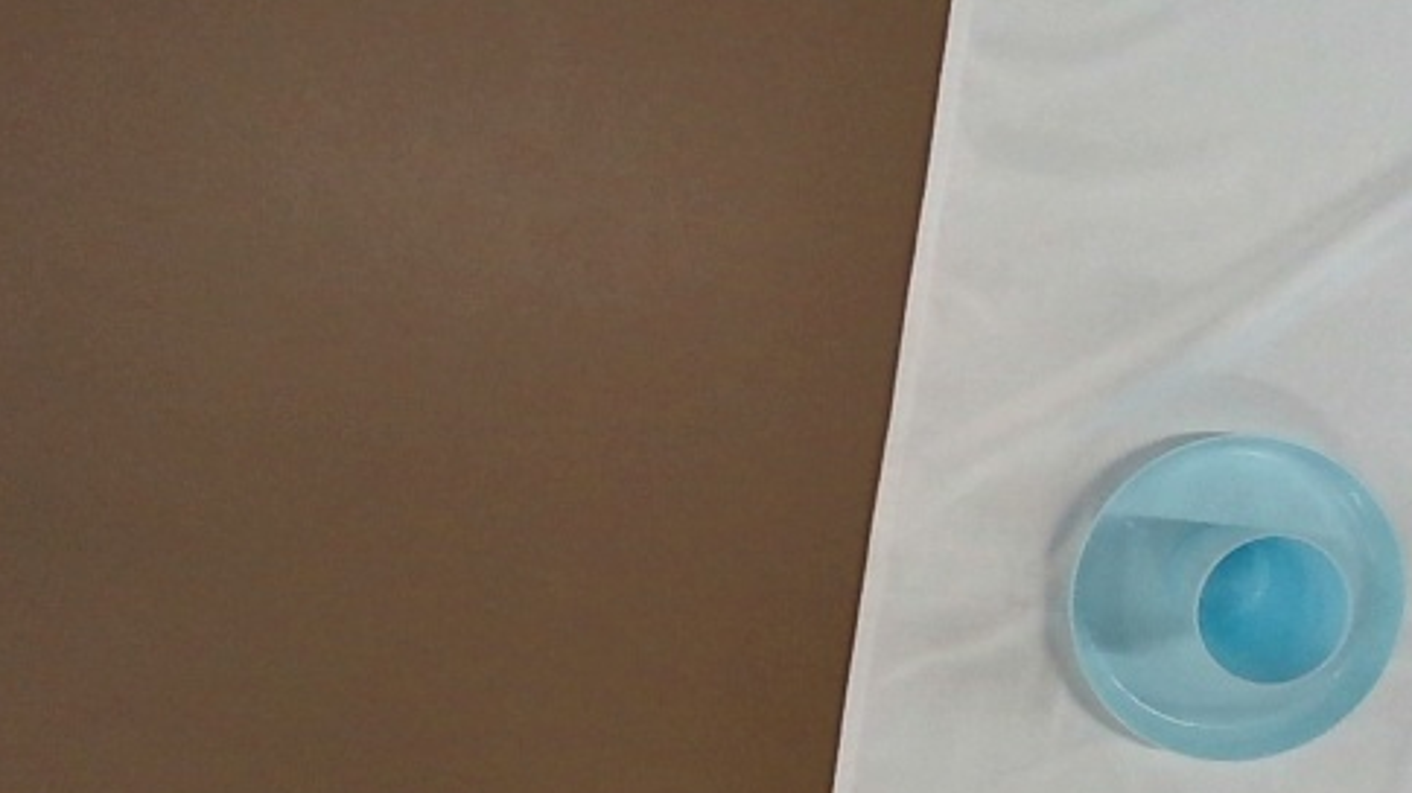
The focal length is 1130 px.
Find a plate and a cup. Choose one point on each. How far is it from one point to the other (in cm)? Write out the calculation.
Plate: pixel (1133, 619), depth: about 63.2 cm
Cup: pixel (1273, 613), depth: about 60.5 cm
Difference in the image plane: about 6.9 cm
Depth difference = 63.2 - 60.5 = 2.7 cm
Straight-line distance = sqrt(difference in the image plane^2 + depth difference^2) = sqrt(6.9^2 + 2.7^2) = 7.4 cm
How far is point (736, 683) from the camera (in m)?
0.643
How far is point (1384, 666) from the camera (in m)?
0.636
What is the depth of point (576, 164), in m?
0.607
